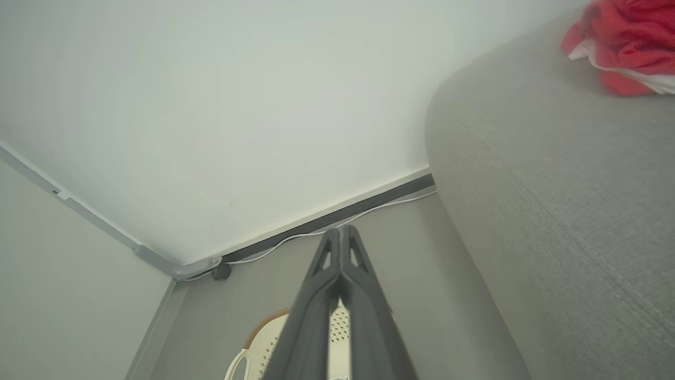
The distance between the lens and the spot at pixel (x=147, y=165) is 70.0cm.
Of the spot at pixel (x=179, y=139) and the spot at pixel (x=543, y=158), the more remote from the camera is the spot at pixel (x=179, y=139).
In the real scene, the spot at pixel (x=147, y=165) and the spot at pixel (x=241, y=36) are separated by 43.4cm, point to point.
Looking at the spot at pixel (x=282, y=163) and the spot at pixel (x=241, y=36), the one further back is the spot at pixel (x=282, y=163).
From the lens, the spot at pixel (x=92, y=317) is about 68.6cm away.
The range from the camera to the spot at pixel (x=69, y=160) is 67.7cm.
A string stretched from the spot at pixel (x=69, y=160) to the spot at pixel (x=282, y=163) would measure 57.1cm.
